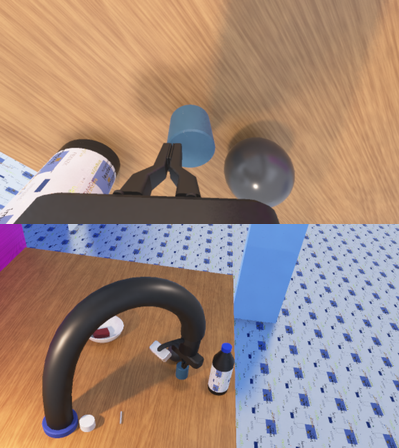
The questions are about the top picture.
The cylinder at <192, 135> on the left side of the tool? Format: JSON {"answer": false}
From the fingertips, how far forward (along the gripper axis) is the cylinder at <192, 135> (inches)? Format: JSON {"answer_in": 0.5}
